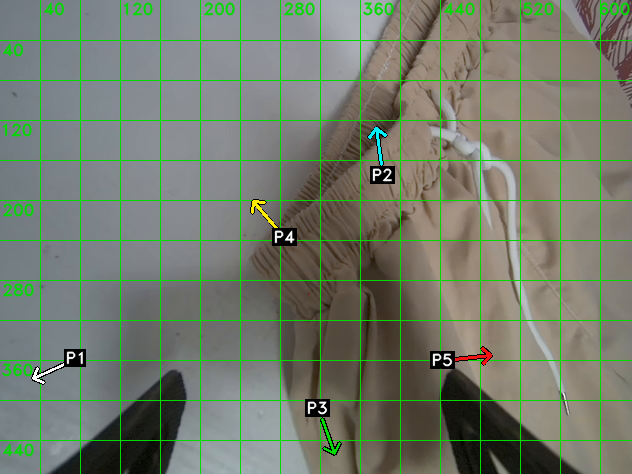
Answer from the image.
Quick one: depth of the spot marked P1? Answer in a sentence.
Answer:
That's 9.1 centimeters.
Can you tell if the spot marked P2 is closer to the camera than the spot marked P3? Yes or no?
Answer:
no
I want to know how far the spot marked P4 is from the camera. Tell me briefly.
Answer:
Looks like 12.8 centimeters.
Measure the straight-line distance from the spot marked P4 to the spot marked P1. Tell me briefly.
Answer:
9.8 centimeters
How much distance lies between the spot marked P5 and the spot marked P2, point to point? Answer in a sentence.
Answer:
My estimate is 13.7 centimeters.
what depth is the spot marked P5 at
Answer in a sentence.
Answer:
Its depth is about 15.5 centimeters.
